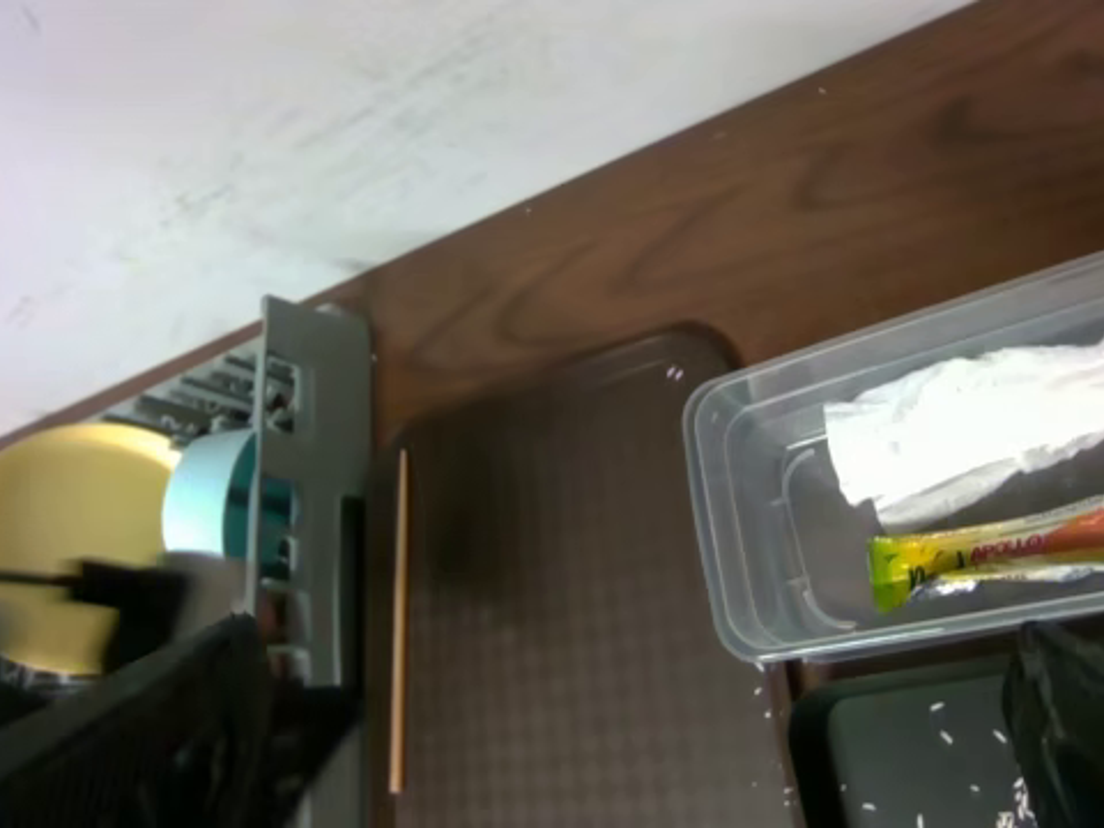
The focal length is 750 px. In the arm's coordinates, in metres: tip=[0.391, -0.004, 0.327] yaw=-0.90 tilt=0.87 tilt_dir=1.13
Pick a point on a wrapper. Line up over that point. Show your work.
Wrapper: at (1029, 548)
Going straight down, the gripper lands at: (944, 671)
Gap right in the picture: about 0.047 m
Gap up in the picture: about 0.055 m
Picture right, in the arm's axes = (cos(yaw), sin(yaw)) = (cos(-0.90), sin(-0.90)) = (0.622, -0.783)
Picture up, in the arm's axes = (-sin(yaw), cos(yaw)) = (0.783, 0.622)
Move = gap right * picture right + gap up * picture up = 0.047 * (0.622, -0.783) + 0.055 * (0.783, 0.622) = (0.072, -0.003) m
Goal = tip + move = (0.391, -0.004) + (0.072, -0.003) = (0.463, -0.007) m
Length of the move = sqrt(0.072^2 + (-0.003)^2) = 0.072 m
Lined up to begin with (within 0.02 m)? 0.072 >= 0.02, so no
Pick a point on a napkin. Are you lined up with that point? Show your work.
Napkin: at (1029, 403)
Going straight down, the gripper lands at: (944, 671)
Gap right in the picture: about 0.057 m
Gap up in the picture: about 0.122 m
Picture right, in the arm's axes = (cos(yaw), sin(yaw)) = (cos(-0.90), sin(-0.90)) = (0.622, -0.783)
Picture up, in the arm's axes = (-sin(yaw), cos(yaw)) = (0.783, 0.622)
Move = gap right * picture right + gap up * picture up = 0.057 * (0.622, -0.783) + 0.122 * (0.783, 0.622) = (0.131, 0.031) m
Goal = tip + move = (0.391, -0.004) + (0.131, 0.031) = (0.522, 0.027) m
Length of the move = sqrt(0.131^2 + 0.031^2) = 0.135 m
Lined up (within 0.02 m)? 0.135 >= 0.02, so no
